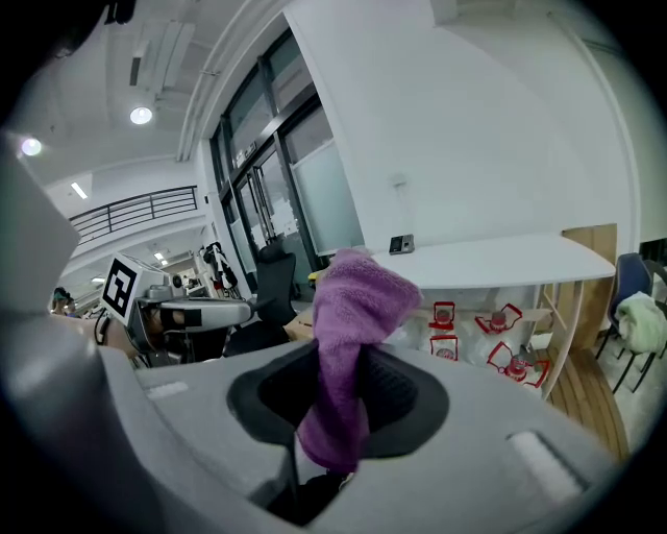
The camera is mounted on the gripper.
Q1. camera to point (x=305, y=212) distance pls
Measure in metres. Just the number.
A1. 2.00

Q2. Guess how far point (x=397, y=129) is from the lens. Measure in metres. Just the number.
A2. 0.86

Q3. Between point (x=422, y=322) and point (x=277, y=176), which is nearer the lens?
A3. point (x=422, y=322)

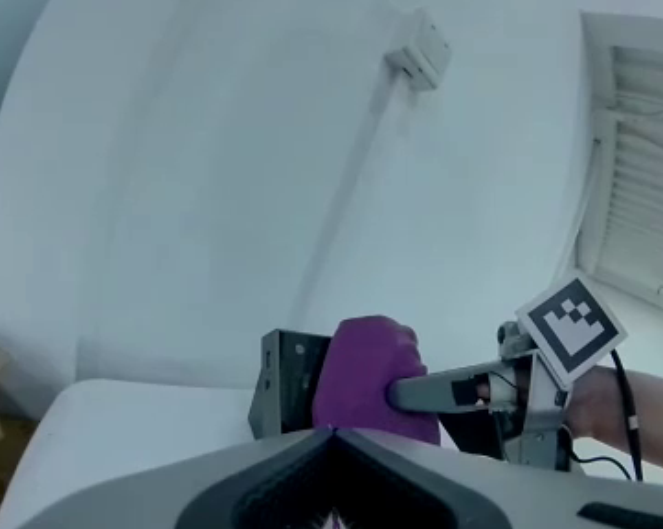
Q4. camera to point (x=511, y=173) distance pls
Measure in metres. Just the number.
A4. 0.65

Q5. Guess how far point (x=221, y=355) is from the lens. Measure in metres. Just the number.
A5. 0.30

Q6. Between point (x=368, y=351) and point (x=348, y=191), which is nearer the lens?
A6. point (x=368, y=351)

